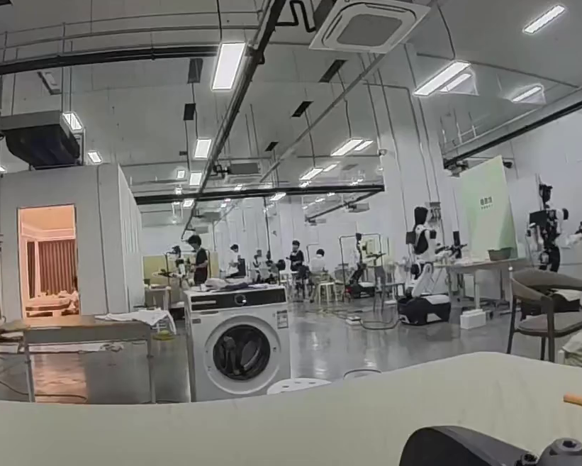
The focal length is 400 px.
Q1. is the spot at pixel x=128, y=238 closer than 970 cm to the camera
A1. Yes

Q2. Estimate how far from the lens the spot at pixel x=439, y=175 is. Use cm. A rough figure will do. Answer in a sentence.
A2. The spot at pixel x=439, y=175 is at a depth of 808 cm.

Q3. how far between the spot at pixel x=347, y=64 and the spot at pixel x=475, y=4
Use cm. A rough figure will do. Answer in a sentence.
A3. Measured in 3D, the distance from the spot at pixel x=347, y=64 to the spot at pixel x=475, y=4 is 322 cm.

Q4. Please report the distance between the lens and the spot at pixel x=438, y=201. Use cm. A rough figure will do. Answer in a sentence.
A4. From the viewpoint of this photo, the spot at pixel x=438, y=201 is 797 cm away.

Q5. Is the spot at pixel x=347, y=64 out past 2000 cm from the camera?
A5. No

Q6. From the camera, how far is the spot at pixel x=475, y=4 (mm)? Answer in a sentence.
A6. The spot at pixel x=475, y=4 sits 6805 mm from the camera.

